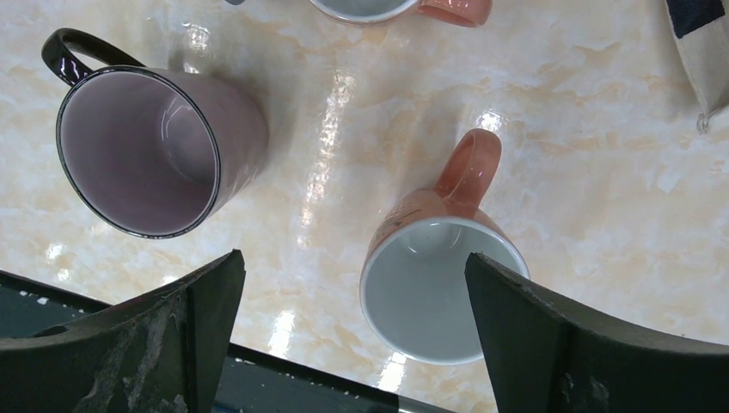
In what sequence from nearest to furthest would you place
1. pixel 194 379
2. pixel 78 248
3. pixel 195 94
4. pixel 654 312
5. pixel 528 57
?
pixel 194 379 → pixel 195 94 → pixel 528 57 → pixel 654 312 → pixel 78 248

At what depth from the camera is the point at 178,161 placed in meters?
0.269

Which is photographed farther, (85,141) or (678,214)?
(678,214)

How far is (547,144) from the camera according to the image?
0.252 metres

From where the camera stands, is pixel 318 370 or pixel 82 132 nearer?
pixel 82 132

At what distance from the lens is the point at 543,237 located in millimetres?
272

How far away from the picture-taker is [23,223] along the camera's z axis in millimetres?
310

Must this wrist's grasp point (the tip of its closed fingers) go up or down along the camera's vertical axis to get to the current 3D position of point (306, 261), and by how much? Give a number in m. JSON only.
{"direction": "down", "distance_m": 0.021}

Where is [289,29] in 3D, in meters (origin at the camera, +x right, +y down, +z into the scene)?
(-0.050, -0.118, 0.244)

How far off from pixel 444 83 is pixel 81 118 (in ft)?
0.694

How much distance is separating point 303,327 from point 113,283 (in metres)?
0.171

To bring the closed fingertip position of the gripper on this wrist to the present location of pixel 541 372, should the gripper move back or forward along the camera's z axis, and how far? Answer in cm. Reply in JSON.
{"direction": "back", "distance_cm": 6.2}

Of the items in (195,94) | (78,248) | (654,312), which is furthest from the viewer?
(78,248)

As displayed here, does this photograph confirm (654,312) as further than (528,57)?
Yes

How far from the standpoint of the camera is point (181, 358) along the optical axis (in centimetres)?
9.6

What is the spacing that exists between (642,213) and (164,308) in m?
0.299

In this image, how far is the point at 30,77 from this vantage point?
0.269 metres

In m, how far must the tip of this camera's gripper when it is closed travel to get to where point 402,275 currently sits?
0.094

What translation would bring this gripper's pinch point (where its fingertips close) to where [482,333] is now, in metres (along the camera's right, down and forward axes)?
(0.045, 0.023, -0.019)

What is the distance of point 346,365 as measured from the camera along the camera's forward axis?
1.065ft

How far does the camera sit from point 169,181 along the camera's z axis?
10.06 inches

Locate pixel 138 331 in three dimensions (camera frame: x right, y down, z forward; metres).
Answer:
(-0.048, 0.026, 0.077)

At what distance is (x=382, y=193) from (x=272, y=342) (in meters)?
0.167

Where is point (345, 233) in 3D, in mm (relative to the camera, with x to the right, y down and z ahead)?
(-15, 19, 286)

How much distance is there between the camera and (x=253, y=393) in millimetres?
340

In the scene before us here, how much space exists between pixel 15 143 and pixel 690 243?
0.514 metres

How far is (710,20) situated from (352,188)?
9.15 inches
